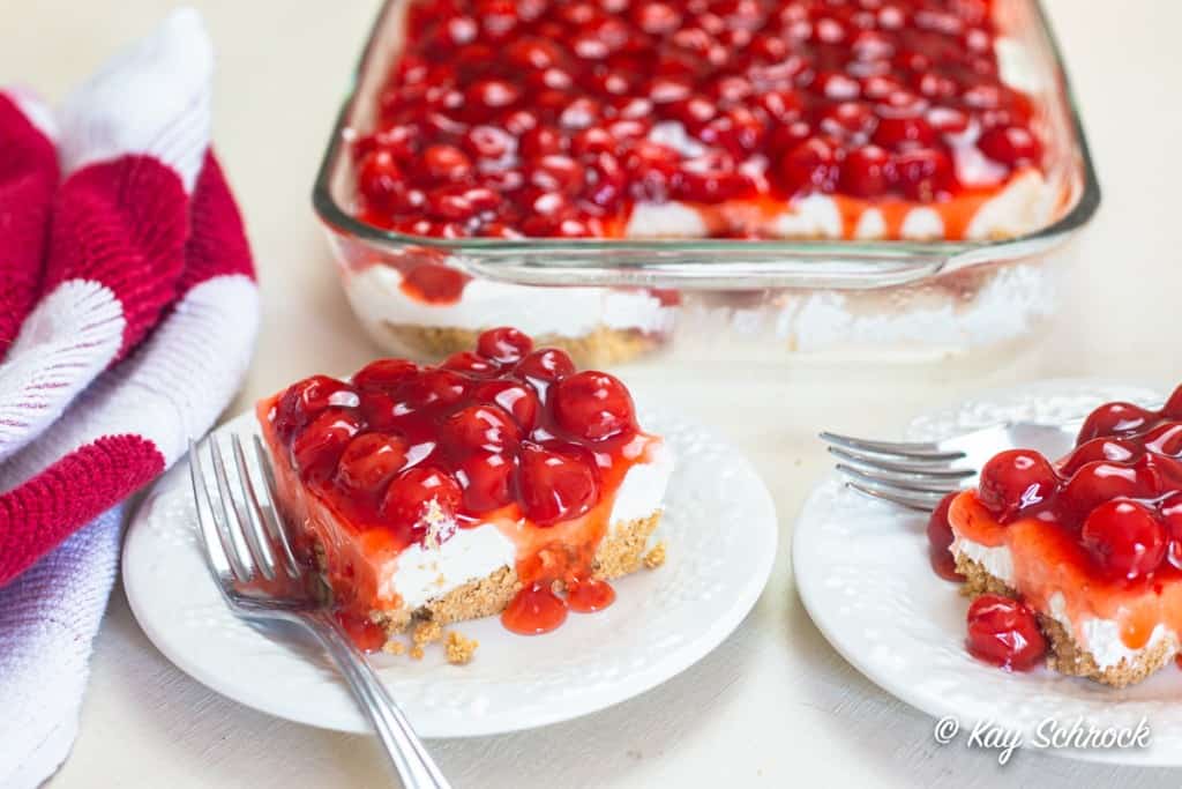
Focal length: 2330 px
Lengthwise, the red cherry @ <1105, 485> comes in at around 2.3 cm.
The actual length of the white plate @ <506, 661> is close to 15.8 cm.
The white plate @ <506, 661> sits 59.9 cm from the camera.
